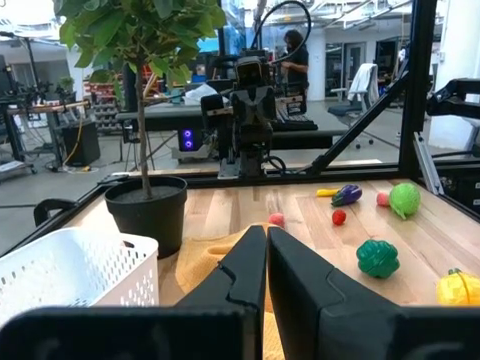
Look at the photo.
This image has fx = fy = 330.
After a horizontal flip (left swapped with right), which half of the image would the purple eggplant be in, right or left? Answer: left
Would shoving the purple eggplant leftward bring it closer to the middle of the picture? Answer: yes
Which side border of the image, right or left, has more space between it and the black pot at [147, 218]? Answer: right
